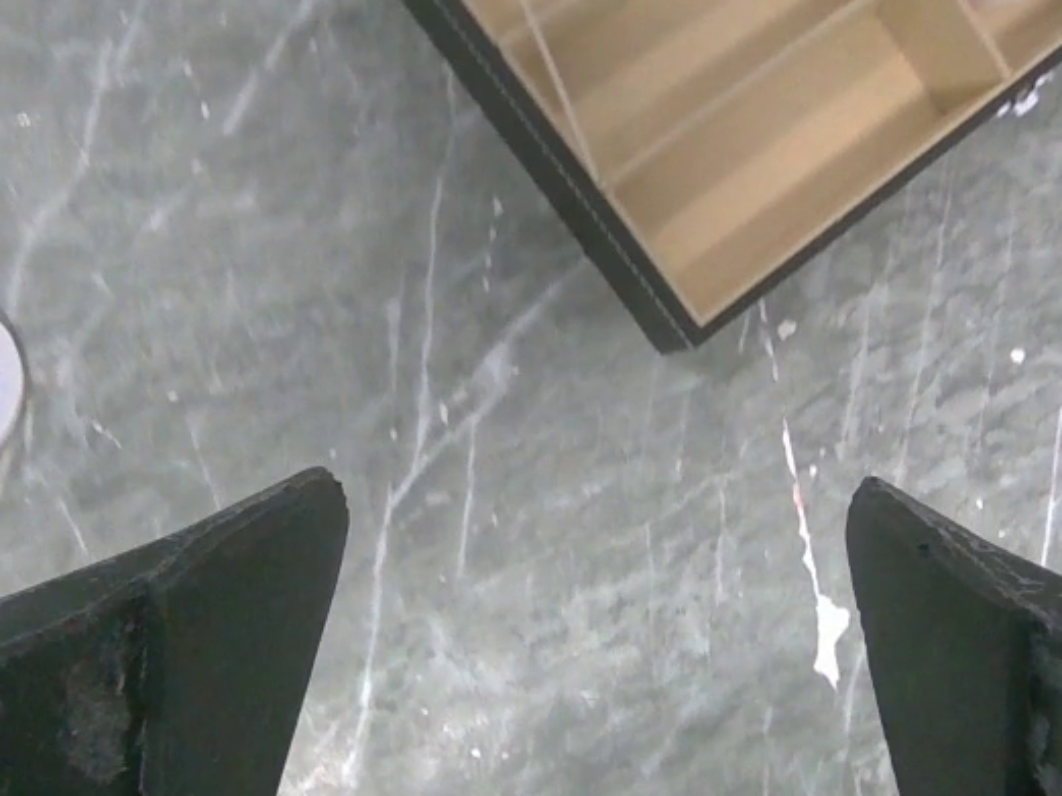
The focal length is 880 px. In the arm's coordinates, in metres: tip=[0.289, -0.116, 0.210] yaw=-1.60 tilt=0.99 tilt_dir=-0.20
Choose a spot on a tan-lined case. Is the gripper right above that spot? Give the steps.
Tan-lined case: pixel (727, 58)
Spot straight below the gripper: (484, 470)
Error right in the image ≈ 0.094 m
Error up in the image ≈ 0.169 m
Image right, in the arm's axes = (cos(yaw), sin(yaw)) = (cos(-1.60), sin(-1.60)) = (-0.029, -1.000)
Image up, in the arm's axes = (-sin(yaw), cos(yaw)) = (1.000, -0.029)
Move = error right × image right + error up × image up = 0.094 × (-0.029, -1.000) + 0.169 × (1.000, -0.029) = (0.166, -0.099) m
Goal = tip + move = (0.289, -0.116) + (0.166, -0.099) = (0.455, -0.215) m
Distance to move = √(0.166² + (-0.099)²) = 0.193 m
Lined up (within 0.02 m)? 0.193 ≥ 0.02, so no
